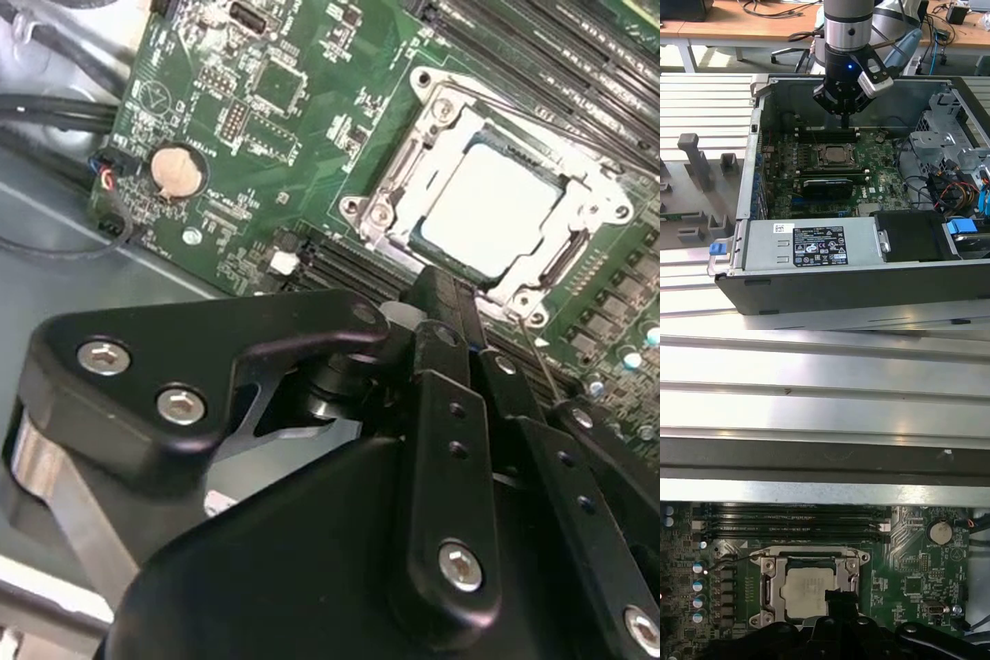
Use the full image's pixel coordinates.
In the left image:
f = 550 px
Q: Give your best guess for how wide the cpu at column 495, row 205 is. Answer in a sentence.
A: Side to side, the width of the cpu at column 495, row 205 is about 1.7 inches.
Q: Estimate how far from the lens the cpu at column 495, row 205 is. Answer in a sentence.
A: Relative to the camera, the cpu at column 495, row 205 sits at a depth of 8.4 inches.
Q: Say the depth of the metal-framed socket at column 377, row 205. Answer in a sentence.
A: The metal-framed socket at column 377, row 205 has a depth from the camera of 8.6 inches.
